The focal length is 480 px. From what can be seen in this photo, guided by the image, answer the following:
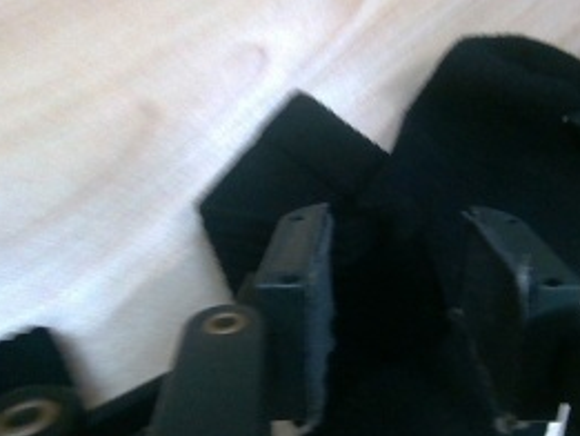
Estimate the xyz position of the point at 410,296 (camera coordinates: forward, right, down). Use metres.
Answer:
(0.120, 0.031, 0.020)

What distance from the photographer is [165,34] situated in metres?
0.166

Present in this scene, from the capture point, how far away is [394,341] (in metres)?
0.117

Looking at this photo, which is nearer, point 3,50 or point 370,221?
point 370,221

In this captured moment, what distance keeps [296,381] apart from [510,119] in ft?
0.358

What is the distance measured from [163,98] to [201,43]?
25mm

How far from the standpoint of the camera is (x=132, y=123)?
0.153 meters

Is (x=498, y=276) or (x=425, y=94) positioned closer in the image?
(x=498, y=276)

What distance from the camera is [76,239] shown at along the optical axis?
138mm

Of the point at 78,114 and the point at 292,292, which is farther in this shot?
the point at 78,114

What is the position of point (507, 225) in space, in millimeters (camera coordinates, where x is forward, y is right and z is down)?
(89, 42, 1)

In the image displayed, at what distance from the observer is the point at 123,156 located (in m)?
0.149

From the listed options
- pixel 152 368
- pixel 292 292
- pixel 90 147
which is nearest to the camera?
pixel 292 292

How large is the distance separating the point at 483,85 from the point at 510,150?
22mm

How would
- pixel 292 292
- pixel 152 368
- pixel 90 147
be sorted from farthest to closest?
pixel 90 147 → pixel 152 368 → pixel 292 292

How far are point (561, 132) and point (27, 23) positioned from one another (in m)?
0.168

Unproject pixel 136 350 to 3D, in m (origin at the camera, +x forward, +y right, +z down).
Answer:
(0.129, -0.039, 0.034)

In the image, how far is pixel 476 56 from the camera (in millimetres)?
145

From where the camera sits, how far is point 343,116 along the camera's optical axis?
0.163 m

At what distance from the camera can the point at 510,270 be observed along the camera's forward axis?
74mm

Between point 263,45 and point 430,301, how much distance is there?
0.104m

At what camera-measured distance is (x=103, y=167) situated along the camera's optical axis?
5.77 inches

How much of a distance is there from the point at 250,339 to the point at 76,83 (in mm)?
120
